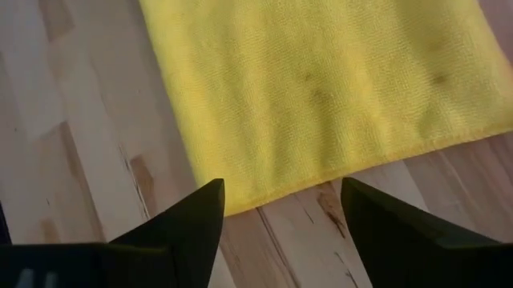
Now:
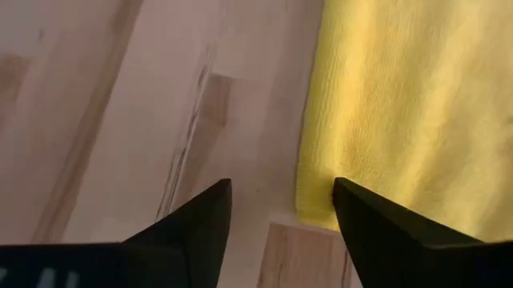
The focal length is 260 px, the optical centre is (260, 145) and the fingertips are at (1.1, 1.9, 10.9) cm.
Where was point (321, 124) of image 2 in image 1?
[193, 151]
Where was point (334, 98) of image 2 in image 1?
[191, 133]
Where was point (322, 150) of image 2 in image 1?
[203, 166]
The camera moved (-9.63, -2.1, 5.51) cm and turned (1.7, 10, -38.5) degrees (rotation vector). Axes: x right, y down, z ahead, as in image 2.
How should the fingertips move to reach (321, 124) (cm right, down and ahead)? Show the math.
In image 1: (193, 151)
Lens distortion: small
Without the rotation = (193, 151) rotated by (-1.7, -10, 38.5) degrees = (155, 98)
Parallax in x = 155 - 321 = -166 px
Pixels from centre = 155 - 260 = -105 px
Depth = (focal length * move right - pixels from centre * move ahead) / parallax = (260 * (-9.63) - (-105) * 5.51) / (-166) = (-2503.8 - (-578.55)) / (-166) = -1925.25 / (-166) = 11.6 cm
Right of the camera = (x - centre x) * depth / focal length = (321 - 260) * 11.6 / 260 = 2.7 cm
Down from the camera = (y - centre y) * depth / focal length = (124 - 145) * 11.6 / 260 = -0.9 cm
Offset = (right, down, depth) - fingertips = (2.7, -0.9, 11.6) - (1.1, 1.9, 10.9) = (1.6, -2.8, 0.7) cm
Between the fingers? no
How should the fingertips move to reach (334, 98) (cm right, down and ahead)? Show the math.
In image 1: (191, 133)
Lens distortion: small
Without the rotation = (191, 133) rotated by (-1.7, -10, 38.5) degrees = (165, 82)
Parallax in x = 165 - 334 = -169 px
Pixels from centre = 165 - 260 = -95 px
Depth = (focal length * move right - pixels from centre * move ahead) / parallax = (260 * (-9.63) - (-95) * 5.51) / (-169) = (-2503.8 - (-523.45)) / (-169) = -1980.35 / (-169) = 11.7 cm
Right of the camera = (x - centre x) * depth / focal length = (334 - 260) * 11.7 / 260 = 3.3 cm
Down from the camera = (y - centre y) * depth / focal length = (98 - 145) * 11.7 / 260 = -2.1 cm
Offset = (right, down, depth) - fingertips = (3.3, -2.1, 11.7) - (1.1, 1.9, 10.9) = (2.2, -4.0, 0.8) cm
Between the fingers? no
